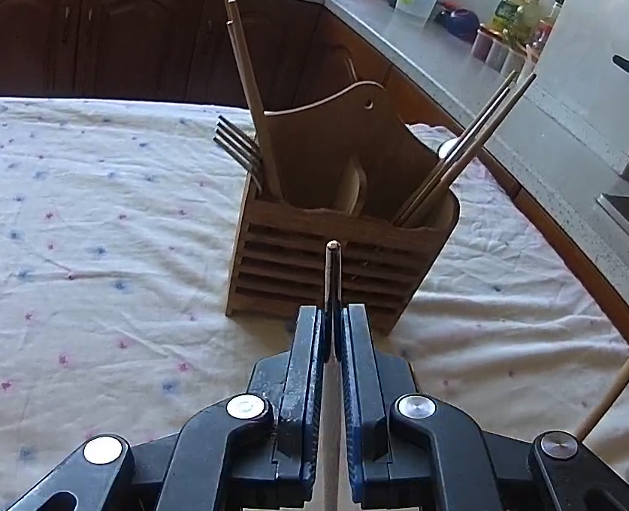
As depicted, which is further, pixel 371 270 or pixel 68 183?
pixel 68 183

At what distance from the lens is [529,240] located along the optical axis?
1.876 ft

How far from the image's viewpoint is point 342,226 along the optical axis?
305mm

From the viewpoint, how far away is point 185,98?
4.332ft

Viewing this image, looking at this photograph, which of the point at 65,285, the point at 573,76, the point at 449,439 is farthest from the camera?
the point at 573,76

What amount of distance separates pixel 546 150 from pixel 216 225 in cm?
58.9

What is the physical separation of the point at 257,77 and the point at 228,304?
1155mm

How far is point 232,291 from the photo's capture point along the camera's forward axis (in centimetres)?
34.2

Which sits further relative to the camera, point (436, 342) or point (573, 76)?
point (573, 76)

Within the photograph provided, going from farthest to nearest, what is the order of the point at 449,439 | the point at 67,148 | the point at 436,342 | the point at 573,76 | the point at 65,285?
the point at 573,76, the point at 67,148, the point at 436,342, the point at 65,285, the point at 449,439

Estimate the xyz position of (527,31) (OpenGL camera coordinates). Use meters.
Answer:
(0.615, 0.626, -1.115)

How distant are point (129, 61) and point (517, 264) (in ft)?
3.81

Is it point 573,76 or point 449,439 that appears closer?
point 449,439

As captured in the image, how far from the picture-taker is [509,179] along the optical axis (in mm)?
678

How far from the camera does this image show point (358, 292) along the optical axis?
35.3 cm

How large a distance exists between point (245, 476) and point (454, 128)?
0.79 meters

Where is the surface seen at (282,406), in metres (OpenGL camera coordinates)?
(-0.006, -0.030, -0.089)

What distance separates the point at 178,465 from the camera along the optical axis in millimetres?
71

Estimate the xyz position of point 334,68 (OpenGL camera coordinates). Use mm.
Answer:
(52, 504, -1186)

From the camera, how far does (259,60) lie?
4.288ft

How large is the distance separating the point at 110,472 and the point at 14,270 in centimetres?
32.2

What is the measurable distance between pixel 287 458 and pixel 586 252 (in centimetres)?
58.9

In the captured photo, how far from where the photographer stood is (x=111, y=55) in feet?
3.75
